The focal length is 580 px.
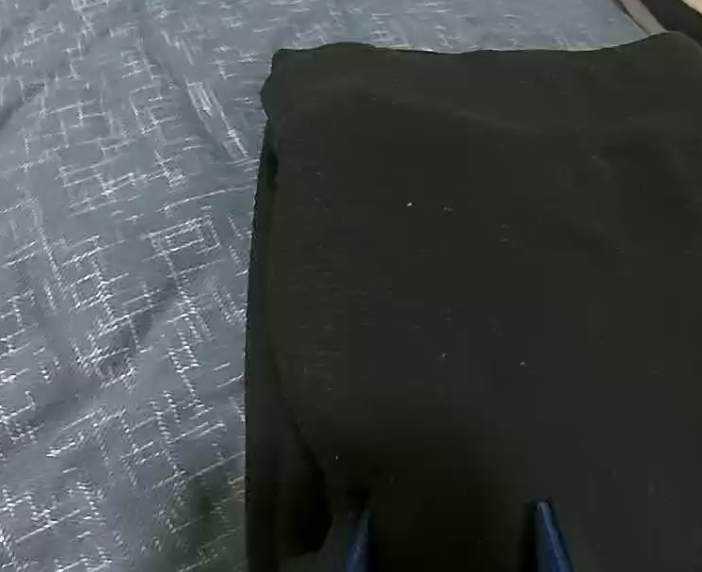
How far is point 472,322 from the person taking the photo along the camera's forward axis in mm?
134

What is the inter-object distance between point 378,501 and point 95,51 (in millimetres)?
230

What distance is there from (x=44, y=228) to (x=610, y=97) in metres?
0.21

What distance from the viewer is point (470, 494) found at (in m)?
0.11

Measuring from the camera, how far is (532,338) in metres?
0.14

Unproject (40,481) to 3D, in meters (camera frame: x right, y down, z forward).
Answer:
(-0.092, 0.052, 0.145)

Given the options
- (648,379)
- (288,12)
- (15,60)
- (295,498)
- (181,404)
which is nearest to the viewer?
(295,498)

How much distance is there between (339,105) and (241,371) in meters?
0.09

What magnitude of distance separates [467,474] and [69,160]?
0.18 meters

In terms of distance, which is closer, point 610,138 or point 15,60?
point 610,138

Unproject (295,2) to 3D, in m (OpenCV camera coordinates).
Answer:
(-0.035, -0.156, 0.296)

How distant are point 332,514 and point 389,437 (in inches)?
0.80

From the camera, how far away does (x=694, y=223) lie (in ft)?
0.56

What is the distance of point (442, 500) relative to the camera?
4.36 inches

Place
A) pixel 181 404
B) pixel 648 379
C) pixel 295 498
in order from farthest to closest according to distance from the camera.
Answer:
pixel 181 404, pixel 648 379, pixel 295 498

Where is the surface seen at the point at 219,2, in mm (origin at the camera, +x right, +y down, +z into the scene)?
(-73, -148, 276)

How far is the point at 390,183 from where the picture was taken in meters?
0.14

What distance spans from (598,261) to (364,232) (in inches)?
2.69

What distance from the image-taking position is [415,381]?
12.2 centimetres

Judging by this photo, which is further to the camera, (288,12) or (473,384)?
(288,12)

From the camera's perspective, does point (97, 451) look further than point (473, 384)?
Yes

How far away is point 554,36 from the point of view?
0.37 meters

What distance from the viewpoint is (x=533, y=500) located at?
116 millimetres
